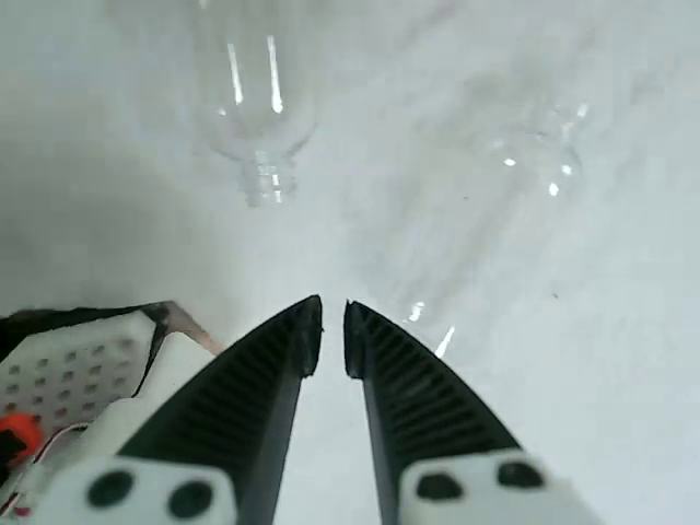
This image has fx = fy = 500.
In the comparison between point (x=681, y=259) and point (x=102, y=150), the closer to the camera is point (x=102, y=150).
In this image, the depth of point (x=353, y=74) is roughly 7.4 inches.
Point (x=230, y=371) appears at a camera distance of 4.2 inches.
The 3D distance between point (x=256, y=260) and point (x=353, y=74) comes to 3.3 inches.
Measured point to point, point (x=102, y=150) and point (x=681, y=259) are 10.0 inches apart.
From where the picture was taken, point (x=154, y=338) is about 8.3 inches away.
